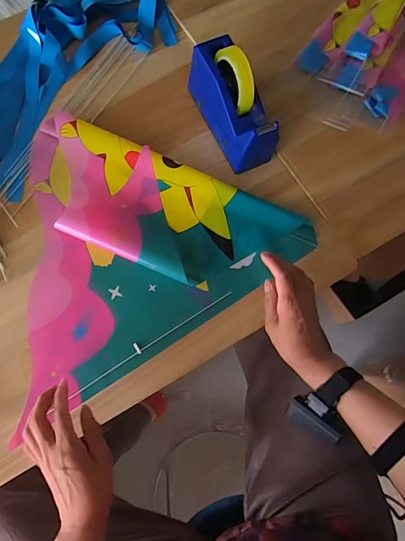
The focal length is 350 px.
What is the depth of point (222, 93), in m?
0.54
